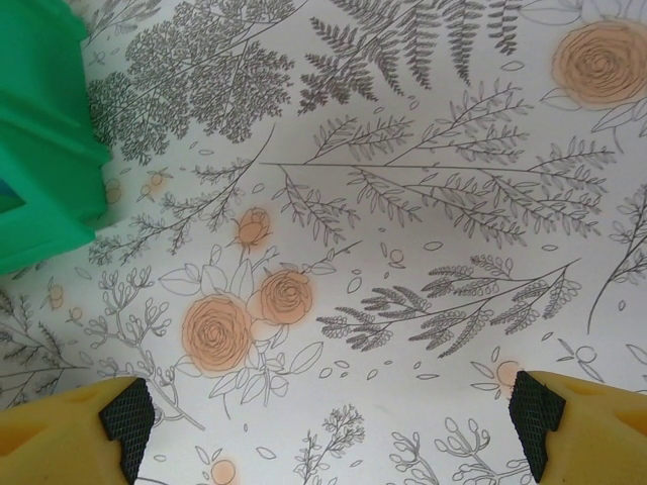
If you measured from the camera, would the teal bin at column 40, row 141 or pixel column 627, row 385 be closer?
Pixel column 627, row 385, I think.
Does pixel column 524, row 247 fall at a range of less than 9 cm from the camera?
no
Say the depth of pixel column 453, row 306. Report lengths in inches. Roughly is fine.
7 in, roughly.
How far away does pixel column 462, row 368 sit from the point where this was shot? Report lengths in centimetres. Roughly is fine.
That's 17 cm.
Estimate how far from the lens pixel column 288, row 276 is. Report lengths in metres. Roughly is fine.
0.19 m, roughly.
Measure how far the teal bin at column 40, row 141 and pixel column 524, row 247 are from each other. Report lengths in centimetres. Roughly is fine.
Roughly 23 cm in a straight line.
